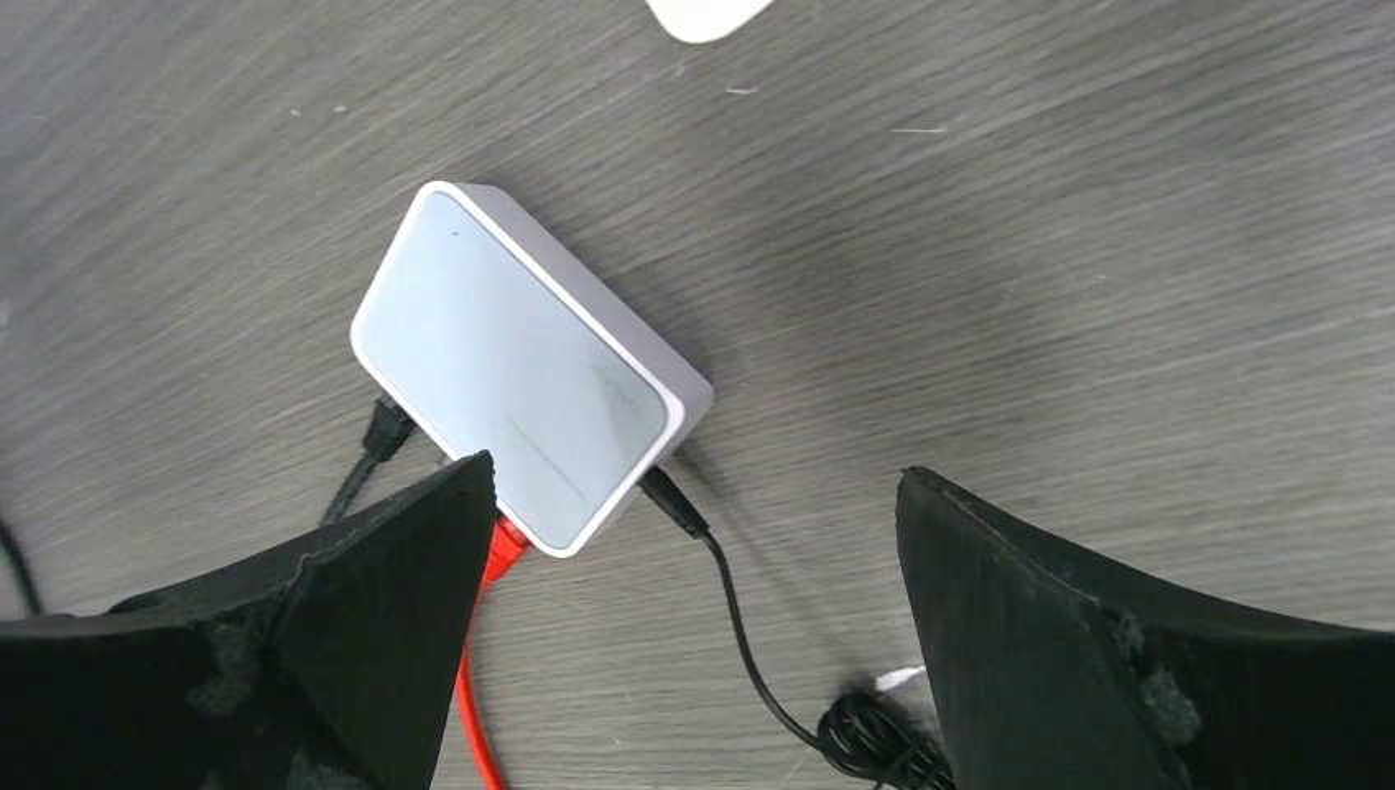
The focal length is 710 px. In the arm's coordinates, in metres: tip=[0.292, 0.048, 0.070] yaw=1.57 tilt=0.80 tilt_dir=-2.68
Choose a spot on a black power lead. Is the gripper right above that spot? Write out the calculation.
Black power lead: at (869, 741)
Where the gripper would land: (778, 422)
Gap right in the picture: about 0.031 m
Gap up in the picture: about -0.089 m
Picture right, in the arm's axes = (cos(yaw), sin(yaw)) = (cos(1.57), sin(1.57)) = (0.001, 1.000)
Picture up, in the arm's axes = (-sin(yaw), cos(yaw)) = (-1.000, 0.001)
Move = gap right * picture right + gap up * picture up = 0.031 * (0.001, 1.000) + (-0.089) * (-1.000, 0.001) = (0.089, 0.031) m
Target = tip + move = (0.292, 0.048) + (0.089, 0.031) = (0.381, 0.079) m
Length of the move = sqrt(0.089^2 + 0.031^2) = 0.094 m
Lined up (within 0.02 m)? 0.094 >= 0.02, so no
